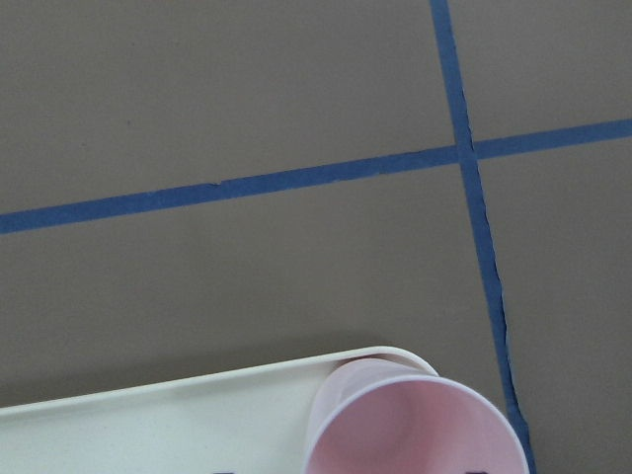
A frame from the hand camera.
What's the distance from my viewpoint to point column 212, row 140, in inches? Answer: 9.3
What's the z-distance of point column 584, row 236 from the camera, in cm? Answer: 24.8
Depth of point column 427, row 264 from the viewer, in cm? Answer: 24.1
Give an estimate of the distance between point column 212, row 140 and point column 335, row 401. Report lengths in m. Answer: 0.142
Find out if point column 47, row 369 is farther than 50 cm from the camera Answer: No
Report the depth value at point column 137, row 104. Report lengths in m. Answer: 0.235
